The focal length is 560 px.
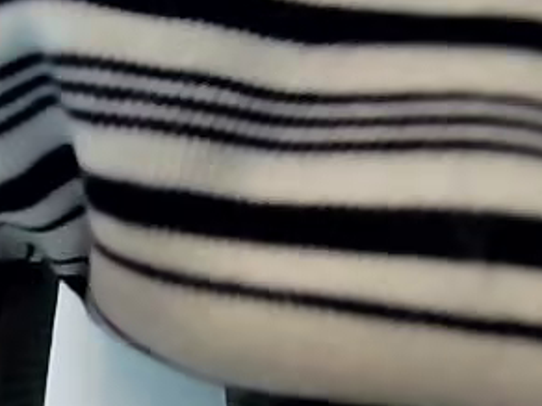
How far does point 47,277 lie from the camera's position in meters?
0.072

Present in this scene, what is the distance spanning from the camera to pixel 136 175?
59 mm

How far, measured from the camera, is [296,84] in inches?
2.50

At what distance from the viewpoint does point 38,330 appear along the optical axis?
0.225ft

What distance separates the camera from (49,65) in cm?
6.0

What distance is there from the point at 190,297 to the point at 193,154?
1.5 cm

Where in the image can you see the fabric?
(392, 30)

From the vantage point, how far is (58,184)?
6.4 centimetres

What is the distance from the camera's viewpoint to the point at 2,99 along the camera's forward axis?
0.194ft

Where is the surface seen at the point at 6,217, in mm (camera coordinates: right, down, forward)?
(-32, 2, 64)

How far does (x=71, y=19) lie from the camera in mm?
59

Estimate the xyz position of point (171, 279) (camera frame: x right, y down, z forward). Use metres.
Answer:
(-0.010, 0.008, 0.059)
